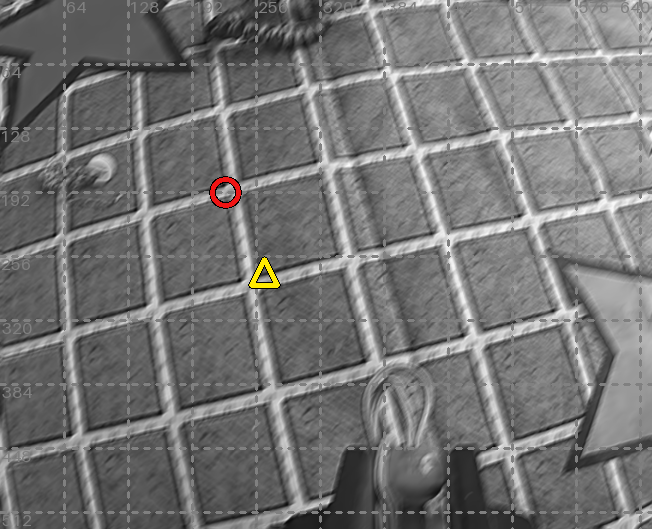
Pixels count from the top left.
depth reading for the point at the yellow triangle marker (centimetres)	23.4
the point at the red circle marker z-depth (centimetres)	24.7
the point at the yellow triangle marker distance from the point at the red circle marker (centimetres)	4.1
